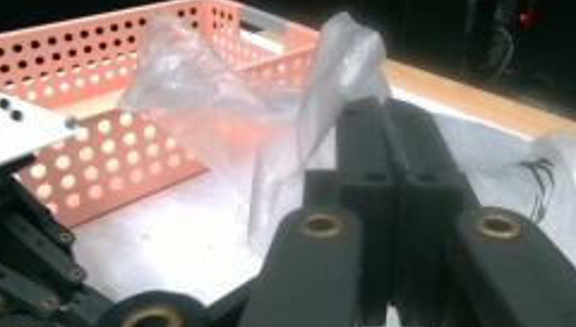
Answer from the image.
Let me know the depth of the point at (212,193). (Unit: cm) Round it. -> 40
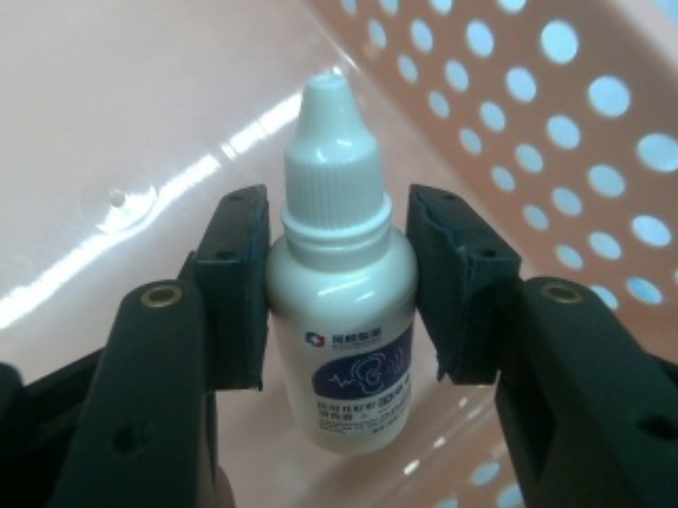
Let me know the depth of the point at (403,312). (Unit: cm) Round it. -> 9
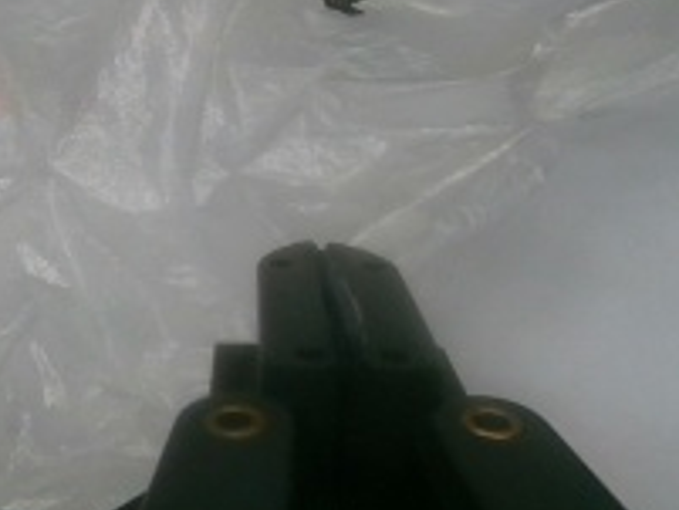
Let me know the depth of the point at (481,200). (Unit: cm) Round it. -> 16
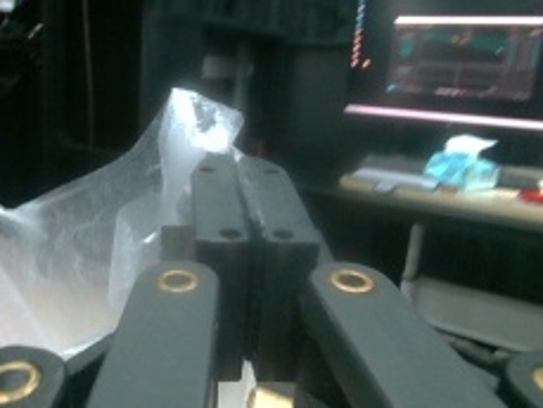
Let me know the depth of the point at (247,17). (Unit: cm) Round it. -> 211
